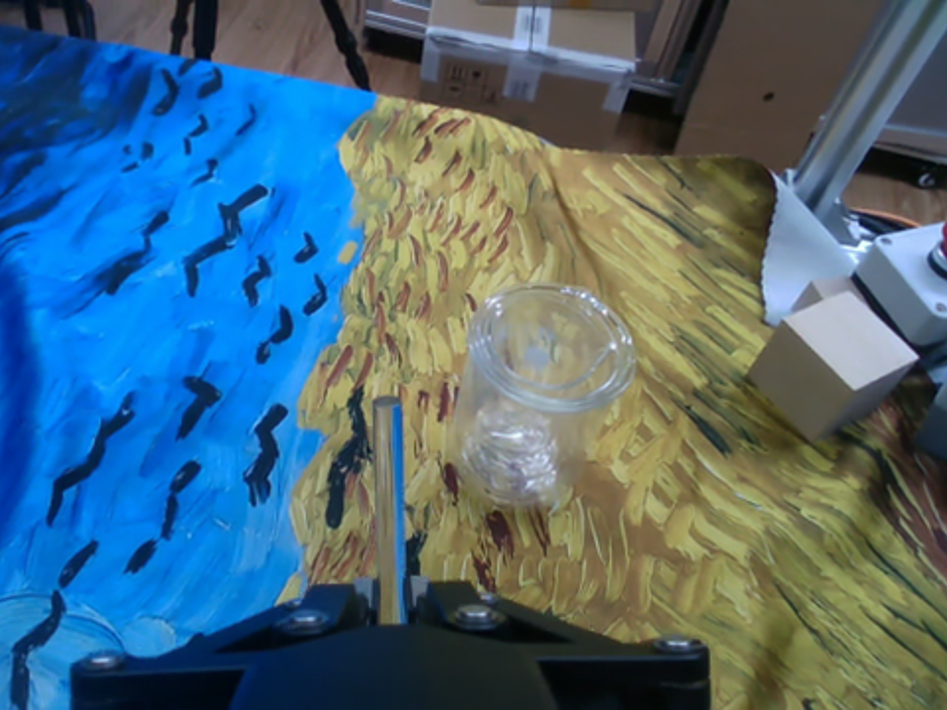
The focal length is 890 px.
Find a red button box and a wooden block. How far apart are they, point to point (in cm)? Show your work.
Red button box: at (938, 267), depth ≈ 56.4 cm
Wooden block: at (829, 365), depth ≈ 52.2 cm
Gap across the image ≈ 10.7 cm
Depth gap = 56.4 − 52.2 = 4.2 cm
Total distance = √(gap across the image² + depth gap²) = √(10.7² + 4.2²) = 11.5 cm
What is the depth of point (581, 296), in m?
0.466
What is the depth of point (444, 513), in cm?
50.0
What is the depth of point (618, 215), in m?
0.669
